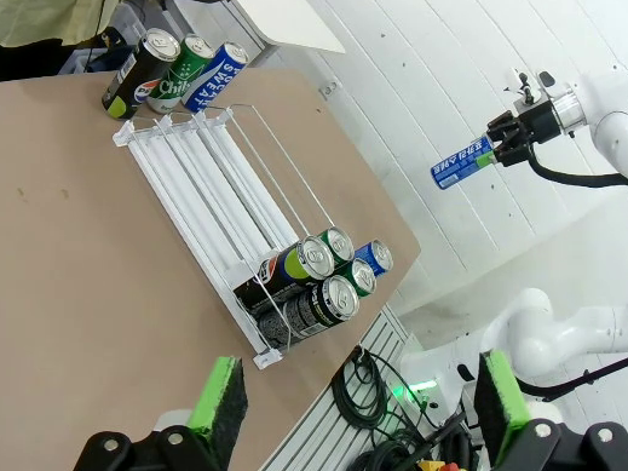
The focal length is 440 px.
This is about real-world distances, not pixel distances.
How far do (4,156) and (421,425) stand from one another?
1020 mm

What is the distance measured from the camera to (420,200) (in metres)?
2.106

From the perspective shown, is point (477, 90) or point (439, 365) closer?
point (439, 365)

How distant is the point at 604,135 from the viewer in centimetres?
63.5

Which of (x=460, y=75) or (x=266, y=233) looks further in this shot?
(x=460, y=75)

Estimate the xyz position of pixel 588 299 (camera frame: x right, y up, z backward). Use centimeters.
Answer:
(129.2, -30.4, -177.1)

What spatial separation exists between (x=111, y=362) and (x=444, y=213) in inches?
73.43

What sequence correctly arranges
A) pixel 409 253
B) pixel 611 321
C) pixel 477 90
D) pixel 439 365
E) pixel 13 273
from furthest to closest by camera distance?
pixel 477 90 > pixel 409 253 > pixel 439 365 > pixel 611 321 > pixel 13 273

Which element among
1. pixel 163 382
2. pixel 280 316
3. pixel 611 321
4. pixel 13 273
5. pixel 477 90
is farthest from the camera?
pixel 477 90

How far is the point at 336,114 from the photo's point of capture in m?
2.195

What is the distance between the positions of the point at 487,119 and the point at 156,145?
166.6 cm

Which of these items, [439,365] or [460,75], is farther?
[460,75]

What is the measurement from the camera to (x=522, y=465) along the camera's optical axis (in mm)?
77

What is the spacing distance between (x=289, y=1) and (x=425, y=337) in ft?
5.699

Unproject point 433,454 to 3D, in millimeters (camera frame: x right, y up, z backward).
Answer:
(302, -544, -974)

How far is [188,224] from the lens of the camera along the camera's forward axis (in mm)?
577

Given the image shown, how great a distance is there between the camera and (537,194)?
1818 mm

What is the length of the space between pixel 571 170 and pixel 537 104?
4.173 feet

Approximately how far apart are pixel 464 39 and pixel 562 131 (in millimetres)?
1353

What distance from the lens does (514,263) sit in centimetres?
192.2

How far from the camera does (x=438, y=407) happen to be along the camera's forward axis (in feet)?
3.274

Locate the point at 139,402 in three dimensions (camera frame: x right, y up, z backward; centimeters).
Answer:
(-18.2, -17.7, -41.6)

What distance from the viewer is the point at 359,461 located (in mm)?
799
